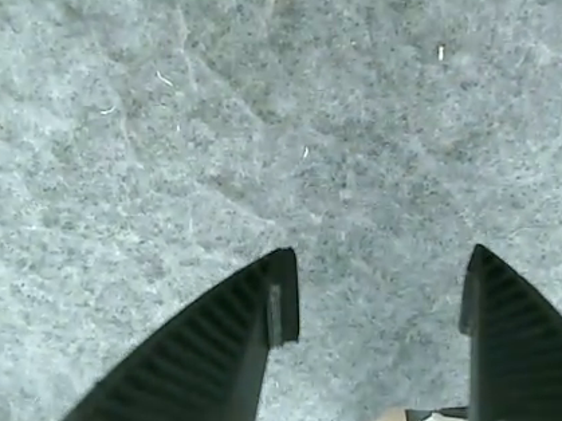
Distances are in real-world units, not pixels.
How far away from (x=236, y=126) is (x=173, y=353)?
8.5cm

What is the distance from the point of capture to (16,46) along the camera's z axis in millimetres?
161

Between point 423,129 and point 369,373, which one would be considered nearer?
point 423,129

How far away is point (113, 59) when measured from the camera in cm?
16.2

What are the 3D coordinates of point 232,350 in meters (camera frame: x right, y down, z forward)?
(-0.008, 0.023, 0.104)

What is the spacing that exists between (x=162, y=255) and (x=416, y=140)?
89 mm

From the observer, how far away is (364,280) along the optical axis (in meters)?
0.208

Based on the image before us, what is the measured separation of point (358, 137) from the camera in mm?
174

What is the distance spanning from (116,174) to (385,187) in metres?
0.081

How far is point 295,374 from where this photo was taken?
23.4cm

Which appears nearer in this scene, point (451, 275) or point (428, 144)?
point (428, 144)

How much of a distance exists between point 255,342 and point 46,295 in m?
0.125

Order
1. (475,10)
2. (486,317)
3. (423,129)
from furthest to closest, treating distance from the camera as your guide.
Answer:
(423,129), (475,10), (486,317)

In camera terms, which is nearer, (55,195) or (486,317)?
(486,317)

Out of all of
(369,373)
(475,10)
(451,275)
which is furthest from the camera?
(369,373)

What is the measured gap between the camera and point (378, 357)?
9.08 inches

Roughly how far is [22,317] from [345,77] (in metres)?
0.140

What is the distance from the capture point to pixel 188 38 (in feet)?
0.518

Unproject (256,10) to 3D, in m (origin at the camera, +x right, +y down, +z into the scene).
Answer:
(-0.006, -0.051, 0.153)

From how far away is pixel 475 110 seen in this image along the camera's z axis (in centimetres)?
16.8

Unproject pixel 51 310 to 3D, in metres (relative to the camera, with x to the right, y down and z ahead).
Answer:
(-0.077, 0.034, 0.217)

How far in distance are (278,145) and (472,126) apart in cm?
5.7

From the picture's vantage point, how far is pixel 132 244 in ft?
0.653
